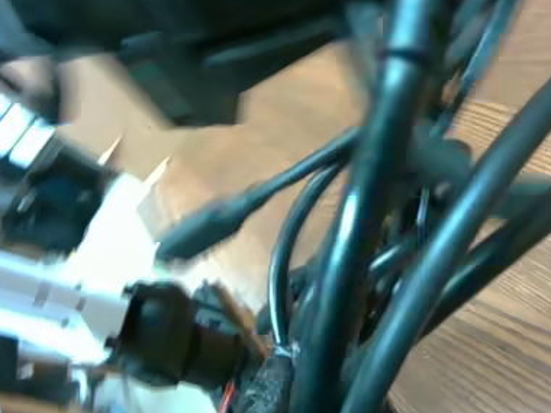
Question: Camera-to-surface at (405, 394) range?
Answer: 391 mm.

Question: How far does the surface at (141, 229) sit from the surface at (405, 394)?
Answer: 669 mm.

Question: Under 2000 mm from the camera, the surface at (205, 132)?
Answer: Yes.

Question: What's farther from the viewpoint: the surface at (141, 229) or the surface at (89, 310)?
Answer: The surface at (141, 229).

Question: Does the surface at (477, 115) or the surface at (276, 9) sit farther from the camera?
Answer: The surface at (477, 115).

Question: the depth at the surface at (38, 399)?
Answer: 1931 mm.

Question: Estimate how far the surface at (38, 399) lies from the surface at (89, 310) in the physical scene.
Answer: 1805 mm.

